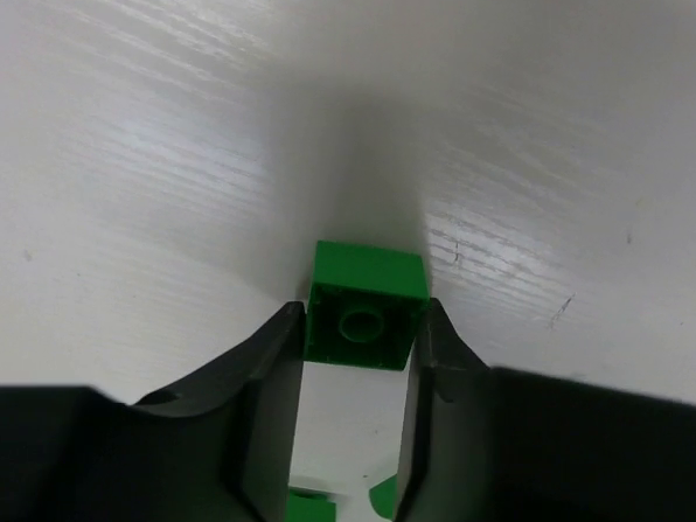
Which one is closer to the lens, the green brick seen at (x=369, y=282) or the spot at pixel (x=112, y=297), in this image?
green brick seen at (x=369, y=282)
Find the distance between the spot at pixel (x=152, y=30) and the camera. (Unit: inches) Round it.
4
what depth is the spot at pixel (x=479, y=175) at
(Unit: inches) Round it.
5
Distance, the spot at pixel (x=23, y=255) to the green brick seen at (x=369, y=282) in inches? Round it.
4
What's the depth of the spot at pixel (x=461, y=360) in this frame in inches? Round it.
4
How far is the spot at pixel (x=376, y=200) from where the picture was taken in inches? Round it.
5
